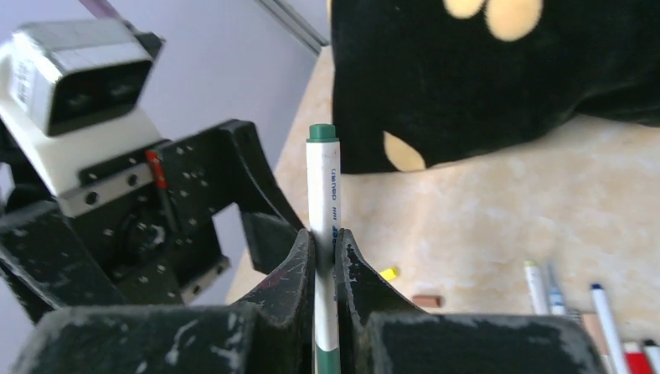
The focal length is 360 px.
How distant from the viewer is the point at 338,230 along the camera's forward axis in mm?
140

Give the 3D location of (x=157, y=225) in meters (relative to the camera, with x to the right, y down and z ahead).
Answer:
(-0.092, 0.021, 0.194)

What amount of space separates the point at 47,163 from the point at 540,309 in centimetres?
36.1

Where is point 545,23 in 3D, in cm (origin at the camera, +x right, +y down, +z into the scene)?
(16.1, -12.1, 26.3)

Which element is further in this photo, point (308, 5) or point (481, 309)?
point (308, 5)

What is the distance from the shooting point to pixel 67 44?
0.453ft

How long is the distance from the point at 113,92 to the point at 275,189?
95 millimetres

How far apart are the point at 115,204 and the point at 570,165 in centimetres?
38.3

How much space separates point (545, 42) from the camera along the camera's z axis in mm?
271

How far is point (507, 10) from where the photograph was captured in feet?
0.901

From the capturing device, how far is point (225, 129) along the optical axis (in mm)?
204

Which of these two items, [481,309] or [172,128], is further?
[172,128]

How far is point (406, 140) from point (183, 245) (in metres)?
0.298

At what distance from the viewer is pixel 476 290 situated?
14.25 inches

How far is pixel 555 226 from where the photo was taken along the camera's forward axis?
1.102 ft

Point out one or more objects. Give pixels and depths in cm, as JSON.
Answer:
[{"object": "pen", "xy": [323, 187], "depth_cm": 13.6}]

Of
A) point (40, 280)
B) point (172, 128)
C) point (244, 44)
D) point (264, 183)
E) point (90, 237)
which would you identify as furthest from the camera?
point (244, 44)

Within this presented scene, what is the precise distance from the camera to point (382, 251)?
46.1cm
